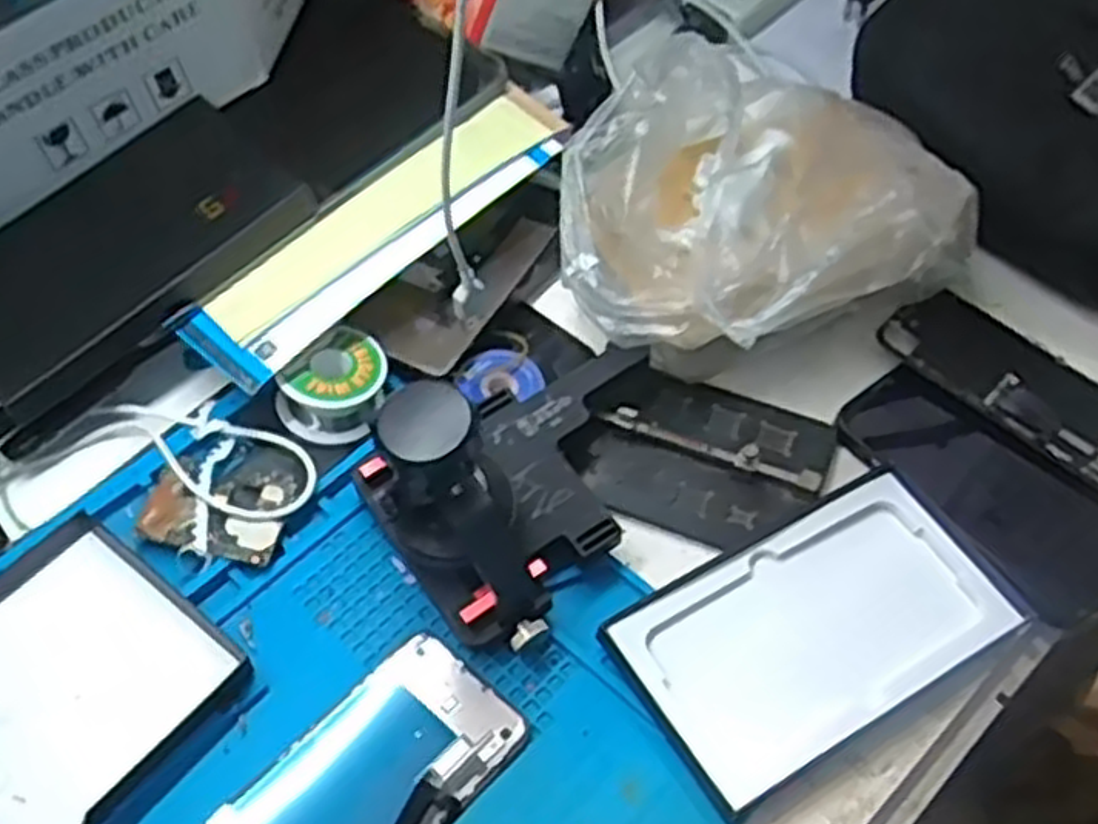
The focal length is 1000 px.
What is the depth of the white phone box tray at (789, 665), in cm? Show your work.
Opposite edges: (669, 731), (955, 540)
Actual size ≈ 15.3 cm
Size in the image = √((955 - 669)² + (731 - 540)²) = 344 px
Depth = focal length × actual size / size in the image = 1000 × 15.3 / 344 = 44.5 cm
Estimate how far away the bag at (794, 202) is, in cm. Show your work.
Opposite edges: (560, 202), (977, 202)
Actual size ≈ 20.2 cm
Size in the image = 977 - 560 = 417 px
Depth = focal length × actual size / size in the image = 1000 × 20.2 / 417 = 48.4 cm
